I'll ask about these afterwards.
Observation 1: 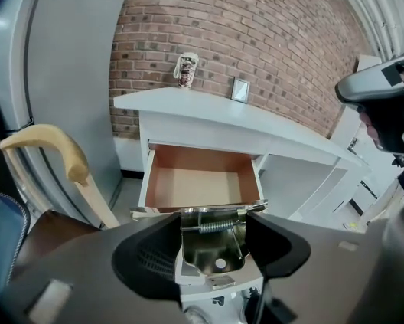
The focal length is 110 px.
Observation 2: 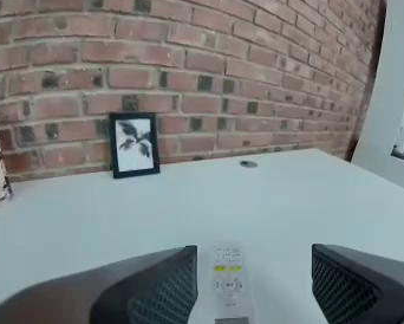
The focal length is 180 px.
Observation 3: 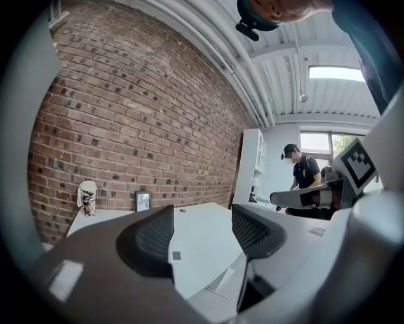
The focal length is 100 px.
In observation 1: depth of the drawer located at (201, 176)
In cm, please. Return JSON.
{"value_cm": 38.1}

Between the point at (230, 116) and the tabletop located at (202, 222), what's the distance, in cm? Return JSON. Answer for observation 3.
{"value_cm": 133.8}

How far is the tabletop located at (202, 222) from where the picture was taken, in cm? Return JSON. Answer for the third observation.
{"value_cm": 63.8}

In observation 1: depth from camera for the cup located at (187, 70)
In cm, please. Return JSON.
{"value_cm": 48.1}

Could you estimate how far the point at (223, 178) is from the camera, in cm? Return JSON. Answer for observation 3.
{"value_cm": 131.4}

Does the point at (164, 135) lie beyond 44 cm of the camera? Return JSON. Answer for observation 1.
{"value": false}

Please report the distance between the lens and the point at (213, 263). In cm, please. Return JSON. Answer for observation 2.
{"value_cm": 23.1}

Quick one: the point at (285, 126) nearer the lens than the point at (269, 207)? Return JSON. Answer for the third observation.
{"value": false}

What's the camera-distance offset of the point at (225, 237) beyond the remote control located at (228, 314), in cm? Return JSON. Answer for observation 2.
{"value_cm": 11.2}

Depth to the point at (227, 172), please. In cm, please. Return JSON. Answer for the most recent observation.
{"value_cm": 135.2}

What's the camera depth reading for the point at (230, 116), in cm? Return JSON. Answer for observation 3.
{"value_cm": 127.9}

